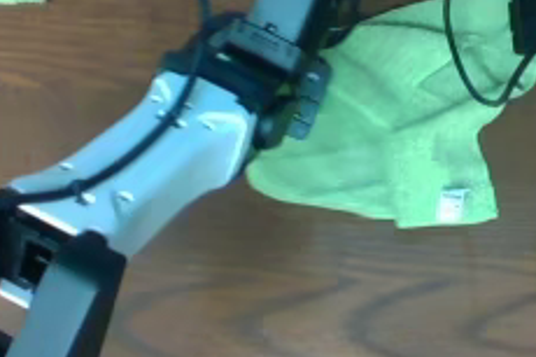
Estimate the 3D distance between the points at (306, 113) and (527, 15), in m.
0.208
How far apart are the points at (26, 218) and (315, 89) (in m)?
0.380
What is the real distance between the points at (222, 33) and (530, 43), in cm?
25.9
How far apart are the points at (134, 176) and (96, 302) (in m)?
0.091
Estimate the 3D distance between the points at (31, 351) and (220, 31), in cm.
40.4
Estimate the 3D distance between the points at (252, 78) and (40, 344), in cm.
24.6
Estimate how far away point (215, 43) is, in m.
0.822
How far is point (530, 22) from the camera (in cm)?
88.9
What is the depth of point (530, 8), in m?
0.888
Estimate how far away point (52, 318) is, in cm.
45.9
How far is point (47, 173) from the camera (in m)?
0.514
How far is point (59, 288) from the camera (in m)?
0.459
